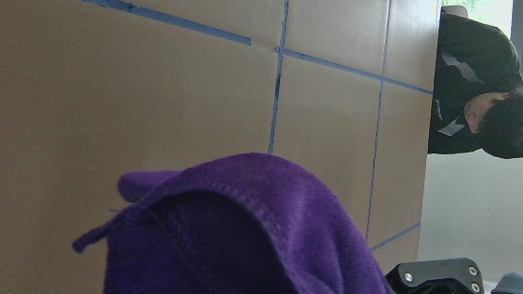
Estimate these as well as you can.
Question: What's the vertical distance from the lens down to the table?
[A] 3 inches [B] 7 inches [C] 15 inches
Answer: [C]

